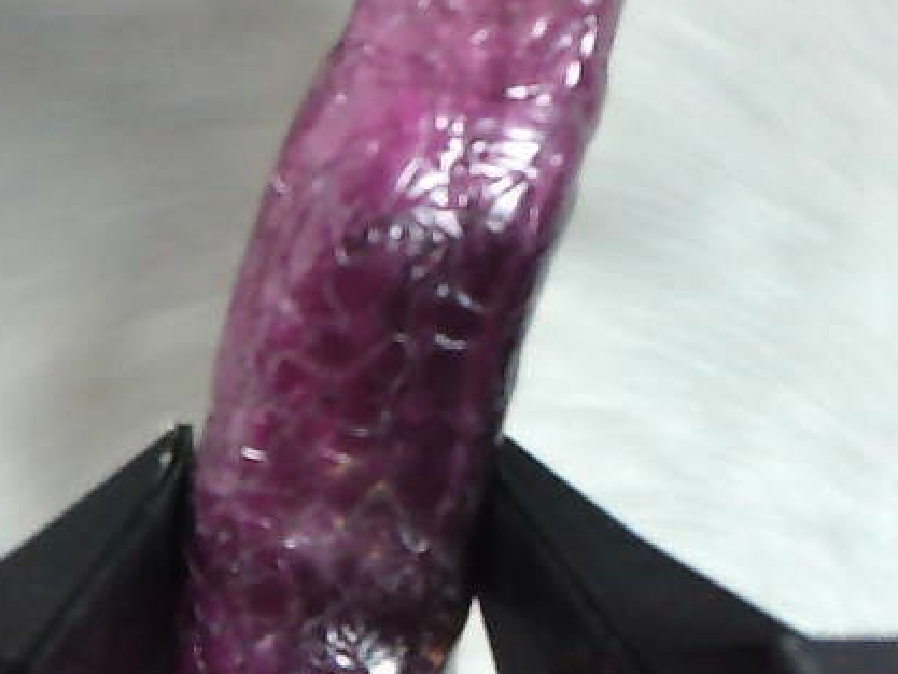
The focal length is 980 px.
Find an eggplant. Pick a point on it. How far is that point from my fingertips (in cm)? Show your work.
Where the fingertips would meet: at (327, 455), depth: about 13.3 cm
Eggplant: at (421, 192), depth: about 9.3 cm
Ahead = object depth - fingertip depth = 9.3 - 13.3 = -4.0 cm
Right of the fingertips: about 0.9 cm
Down from the fingertips: about -3.3 cm
Total distance = sqrt(ahead^2 + right^2 + down^2) = sqrt((-4.0)^2 + 0.9^2 + (-3.3)^2) = 5.3 cm
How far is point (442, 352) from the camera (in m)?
0.10
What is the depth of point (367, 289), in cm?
9.4
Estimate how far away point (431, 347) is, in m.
0.10
